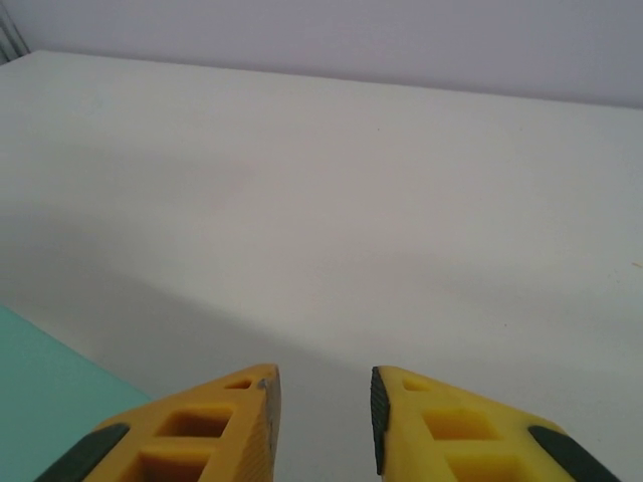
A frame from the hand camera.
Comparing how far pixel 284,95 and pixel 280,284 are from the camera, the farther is pixel 284,95.
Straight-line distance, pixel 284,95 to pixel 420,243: 27 centimetres.
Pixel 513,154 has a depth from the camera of 35 centimetres.
